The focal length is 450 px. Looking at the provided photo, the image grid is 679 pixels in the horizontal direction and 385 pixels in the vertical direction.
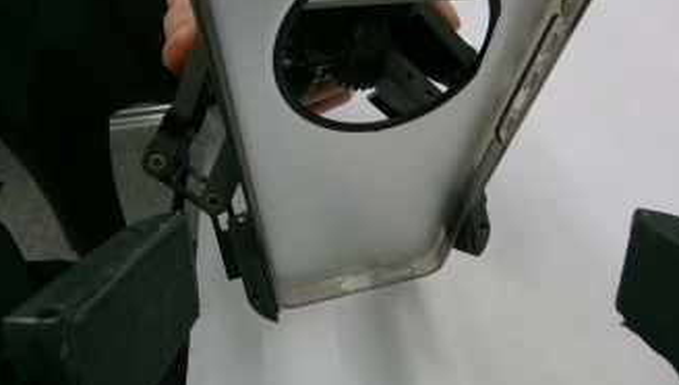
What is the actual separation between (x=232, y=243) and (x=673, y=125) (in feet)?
1.102

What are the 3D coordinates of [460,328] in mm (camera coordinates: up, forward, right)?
(-69, 225, 62)

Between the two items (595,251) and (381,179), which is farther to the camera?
(595,251)

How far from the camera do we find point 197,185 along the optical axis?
174 mm

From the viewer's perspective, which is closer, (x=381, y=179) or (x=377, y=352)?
(x=381, y=179)

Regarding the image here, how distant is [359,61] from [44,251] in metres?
1.138

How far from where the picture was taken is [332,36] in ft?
0.506

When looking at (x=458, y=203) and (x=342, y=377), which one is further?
(x=342, y=377)

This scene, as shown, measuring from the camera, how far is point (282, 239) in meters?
0.159

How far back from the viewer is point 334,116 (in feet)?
1.127

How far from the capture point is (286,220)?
5.93 inches

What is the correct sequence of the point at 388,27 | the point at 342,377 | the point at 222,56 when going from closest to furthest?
1. the point at 222,56
2. the point at 388,27
3. the point at 342,377

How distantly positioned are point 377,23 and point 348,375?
0.515 feet

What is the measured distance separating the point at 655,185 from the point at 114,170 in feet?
4.004

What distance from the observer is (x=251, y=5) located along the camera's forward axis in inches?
3.44

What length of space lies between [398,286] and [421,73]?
0.120 m

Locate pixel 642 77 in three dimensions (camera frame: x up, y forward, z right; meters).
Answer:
(0.097, 0.365, 0.257)

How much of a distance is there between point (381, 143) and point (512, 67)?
4.2 cm

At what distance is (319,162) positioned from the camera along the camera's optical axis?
13.0cm

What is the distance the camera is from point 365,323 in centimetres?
23.1

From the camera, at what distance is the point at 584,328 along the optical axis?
0.724 ft

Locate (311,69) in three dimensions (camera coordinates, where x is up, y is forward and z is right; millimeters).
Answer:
(44, 161, -10)

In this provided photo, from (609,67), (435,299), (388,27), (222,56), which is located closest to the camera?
(222,56)
